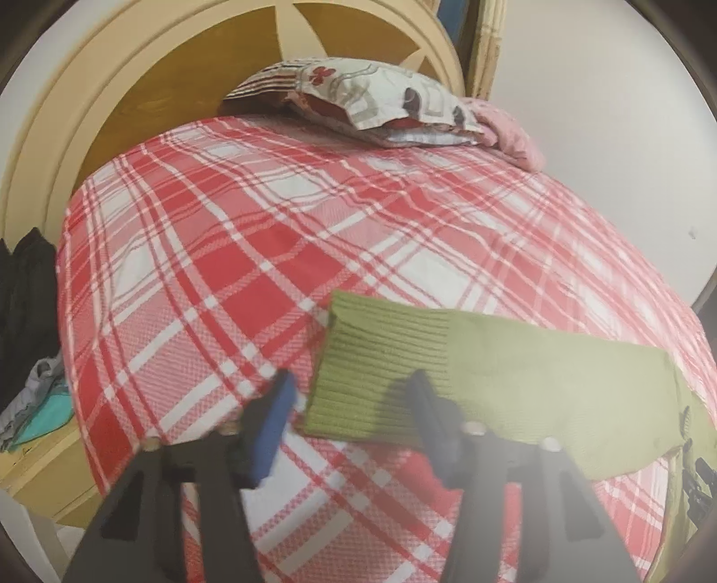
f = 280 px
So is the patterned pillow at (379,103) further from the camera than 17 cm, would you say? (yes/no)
yes
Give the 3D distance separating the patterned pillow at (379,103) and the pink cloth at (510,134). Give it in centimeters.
73.1 cm
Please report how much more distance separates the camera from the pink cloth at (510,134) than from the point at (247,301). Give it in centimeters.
54.6 cm
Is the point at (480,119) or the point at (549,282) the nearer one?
the point at (549,282)
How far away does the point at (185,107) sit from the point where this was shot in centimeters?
36.7 cm
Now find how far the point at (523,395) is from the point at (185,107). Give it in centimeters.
66.4 cm
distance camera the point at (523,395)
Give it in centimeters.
12.2 cm
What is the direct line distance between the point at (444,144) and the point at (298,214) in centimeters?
53.9 cm
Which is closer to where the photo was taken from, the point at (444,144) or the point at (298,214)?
the point at (298,214)
